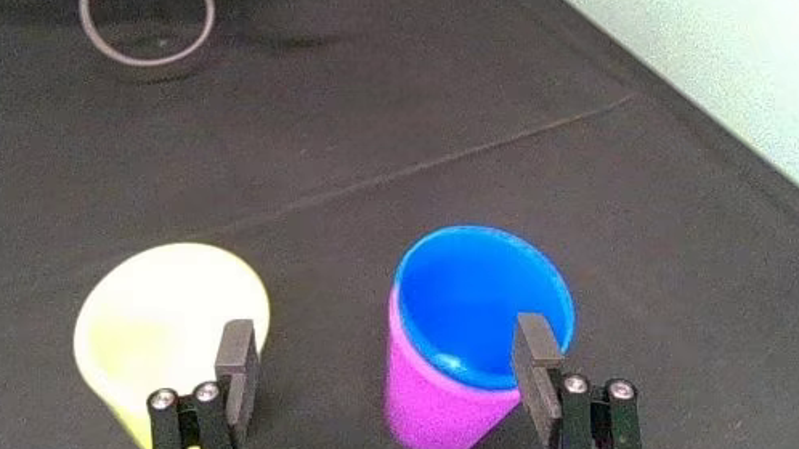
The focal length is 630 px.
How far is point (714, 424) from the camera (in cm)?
29.6
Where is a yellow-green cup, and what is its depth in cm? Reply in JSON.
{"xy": [151, 321], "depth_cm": 23.7}
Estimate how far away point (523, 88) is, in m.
0.472
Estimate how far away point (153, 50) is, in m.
0.460
